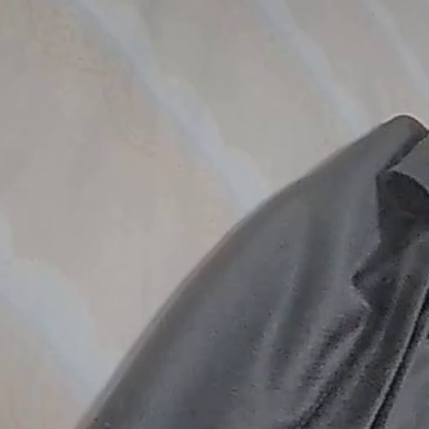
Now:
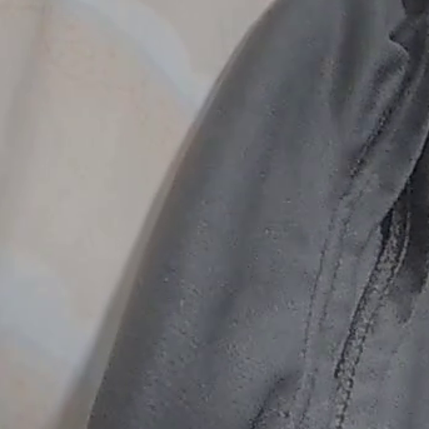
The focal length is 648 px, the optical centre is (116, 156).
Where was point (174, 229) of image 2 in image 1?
out of view
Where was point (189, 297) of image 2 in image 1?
out of view
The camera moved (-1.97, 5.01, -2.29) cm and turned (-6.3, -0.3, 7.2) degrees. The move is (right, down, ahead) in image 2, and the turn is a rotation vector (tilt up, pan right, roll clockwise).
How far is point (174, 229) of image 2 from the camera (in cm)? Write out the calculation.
Same point in image 1: out of view, so can't triangulate
Estimated depth ≈ 14.6 cm
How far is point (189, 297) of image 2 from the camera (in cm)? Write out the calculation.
Same point in image 1: out of view, so can't triangulate
Estimated depth ≈ 13.6 cm
